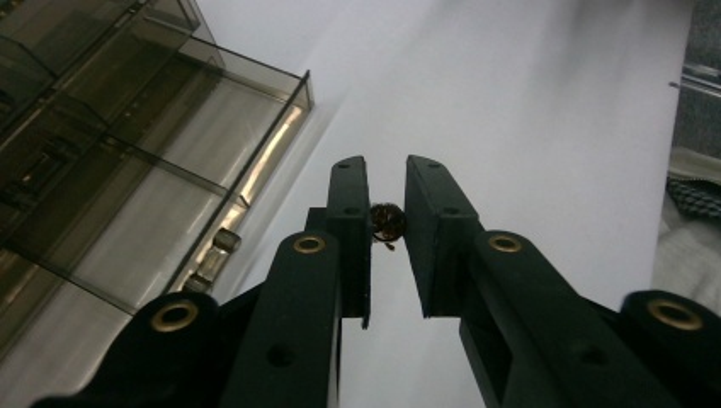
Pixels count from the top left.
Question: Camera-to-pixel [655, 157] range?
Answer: Approx. 215 millimeters

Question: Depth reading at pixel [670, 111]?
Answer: Approx. 227 millimeters

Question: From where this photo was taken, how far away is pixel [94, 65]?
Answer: Approx. 165 millimeters

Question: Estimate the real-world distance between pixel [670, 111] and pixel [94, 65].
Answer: Approx. 319 millimeters

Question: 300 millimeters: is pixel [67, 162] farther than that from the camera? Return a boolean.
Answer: False

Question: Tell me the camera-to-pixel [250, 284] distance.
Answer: Approx. 192 millimeters

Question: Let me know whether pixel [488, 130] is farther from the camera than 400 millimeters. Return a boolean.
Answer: False

